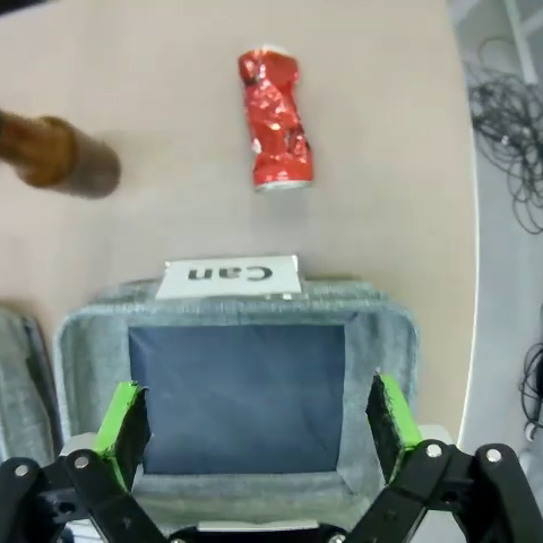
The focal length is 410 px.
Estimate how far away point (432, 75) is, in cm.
35.6
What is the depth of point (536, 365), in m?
1.217
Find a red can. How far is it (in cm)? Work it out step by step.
Position in the image: (275, 119)
Edge pixels: (247, 120), (298, 114)
Size in the image = √((298 − 247)² + (120 − 114)²) = 51 px
Actual size ≈ 4.3 cm
Distance = focal length × actual size / size in the image = 410 × 4.3 / 51 = 34.6 cm
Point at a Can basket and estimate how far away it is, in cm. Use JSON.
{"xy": [365, 345], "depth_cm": 36.0}
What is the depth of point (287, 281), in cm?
31.7
